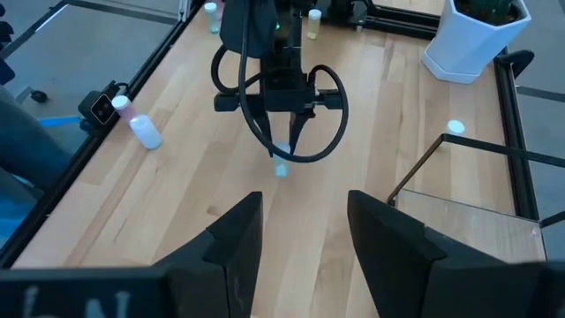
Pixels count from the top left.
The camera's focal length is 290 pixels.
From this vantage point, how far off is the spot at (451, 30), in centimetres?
The depth is 53.7 cm.

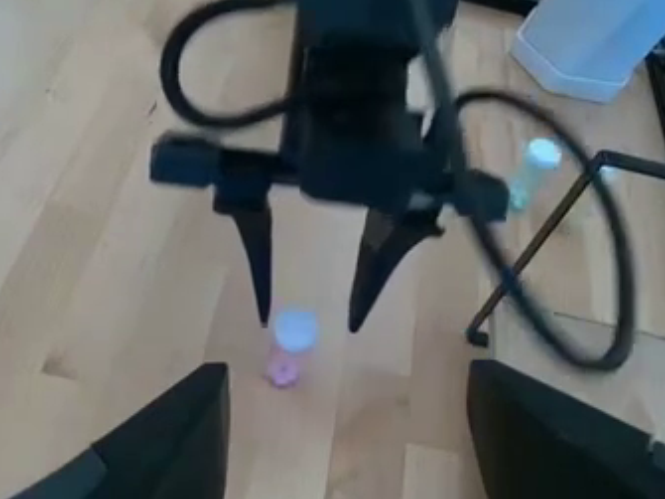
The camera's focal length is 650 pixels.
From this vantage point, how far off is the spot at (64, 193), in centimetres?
The depth is 47.8 cm.

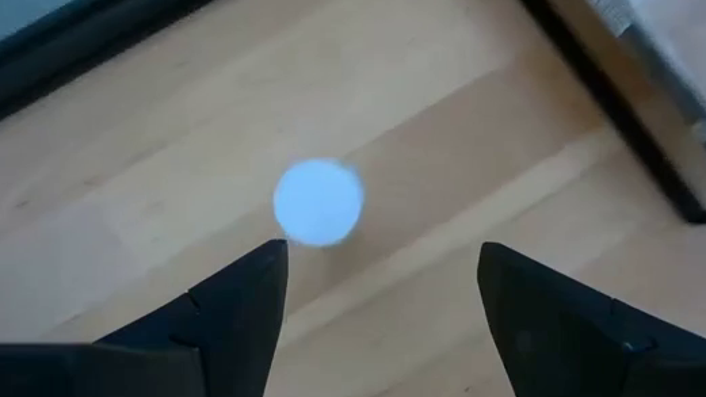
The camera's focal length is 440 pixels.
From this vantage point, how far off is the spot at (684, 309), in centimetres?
The depth is 18.3 cm.

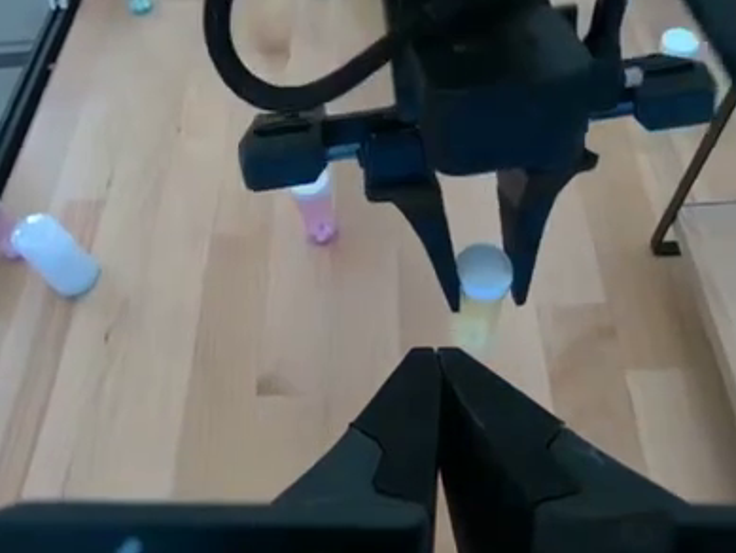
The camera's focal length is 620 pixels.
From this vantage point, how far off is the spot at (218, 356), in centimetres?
The depth is 41.9 cm.

